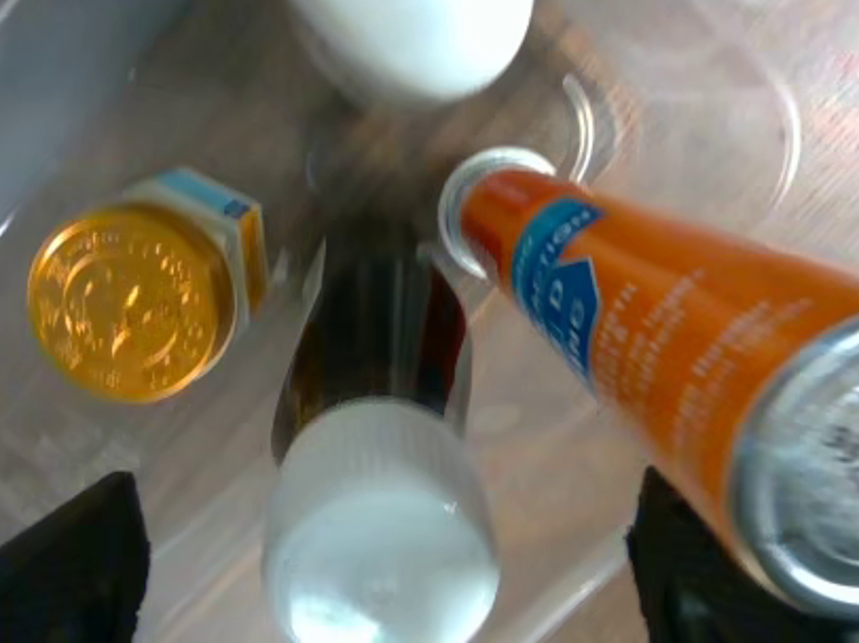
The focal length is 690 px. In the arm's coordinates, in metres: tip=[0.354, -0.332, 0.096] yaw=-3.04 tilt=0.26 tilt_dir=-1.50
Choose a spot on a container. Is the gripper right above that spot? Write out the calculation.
Container: at (15, 47)
Where the gripper would land: (388, 507)
Error right in the image ≈ -0.097 m
Error up in the image ≈ 0.071 m
Image right, in the arm's axes = (cos(yaw), sin(yaw)) = (cos(-3.04), sin(-3.04)) = (-0.995, -0.101)
Image up, in the arm's axes = (-sin(yaw), cos(yaw)) = (0.101, -0.995)
Move = error right · image right + error up · image up = -0.097 · (-0.995, -0.101) + 0.071 · (0.101, -0.995) = (0.104, -0.061) m
Target = tip + move = (0.354, -0.332) + (0.104, -0.061) = (0.458, -0.393) m
Distance to move = √(0.104² + (-0.061)²) = 0.121 m
Lined up (within 0.02 m)? 0.121 ≥ 0.02, so no
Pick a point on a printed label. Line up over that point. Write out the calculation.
Printed label: at (555, 286)
Where the gripper would land: (388, 507)
Error right in the image ≈ 0.024 m
Error up in the image ≈ 0.030 m
Image right, in the arm's axes = (cos(yaw), sin(yaw)) = (cos(-3.04), sin(-3.04)) = (-0.995, -0.101)
Image up, in the arm's axes = (-sin(yaw), cos(yaw)) = (0.101, -0.995)
Move = error right · image right + error up · image up = 0.024 · (-0.995, -0.101) + 0.030 · (0.101, -0.995) = (-0.021, -0.032) m
Target = tip + move = (0.354, -0.332) + (-0.021, -0.032) = (0.333, -0.364) m
Distance to move = √((-0.021)² + (-0.032)²) = 0.038 m
Lined up before moving (within 0.02 m)? 0.038 ≥ 0.02, so no
